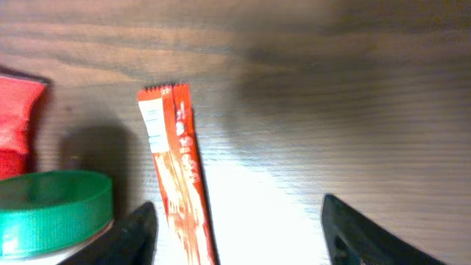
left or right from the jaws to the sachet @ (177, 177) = left
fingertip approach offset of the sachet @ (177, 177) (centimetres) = 6
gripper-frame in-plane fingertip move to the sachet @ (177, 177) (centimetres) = 4 left, 2 down
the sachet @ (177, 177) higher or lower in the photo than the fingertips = higher
